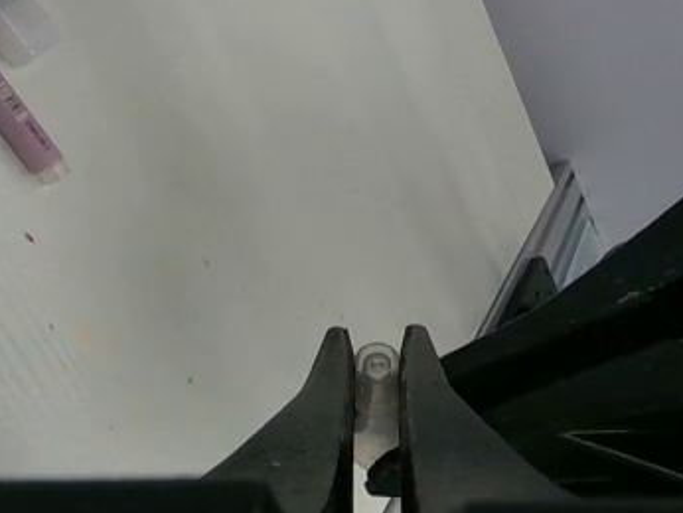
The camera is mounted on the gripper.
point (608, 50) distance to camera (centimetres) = 74.6
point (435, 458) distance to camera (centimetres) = 8.5
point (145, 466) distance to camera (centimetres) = 28.1
